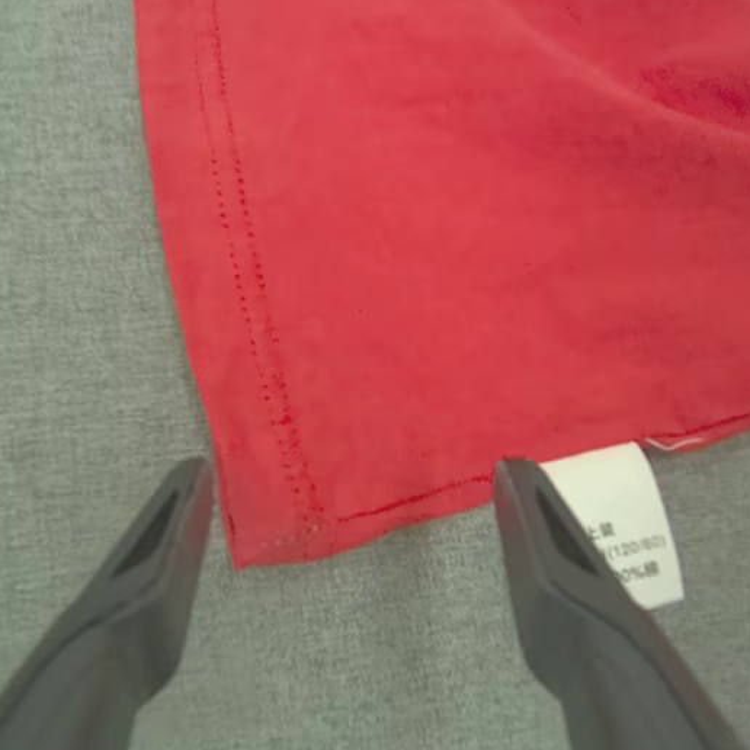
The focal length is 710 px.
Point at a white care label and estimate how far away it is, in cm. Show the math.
Pixel: (624, 519)
Endpoints: (587, 452), (683, 597)
Apparent size = √((683 − 587)² + (597 − 452)²) = 174 px
True size ≈ 3.0 cm
Distance from the camera = focal length × true size / apparent size = 710 × 3.0 / 174 = 12.2 cm
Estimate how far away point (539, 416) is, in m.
0.140
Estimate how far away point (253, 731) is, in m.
0.126
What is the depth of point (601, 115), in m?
0.157
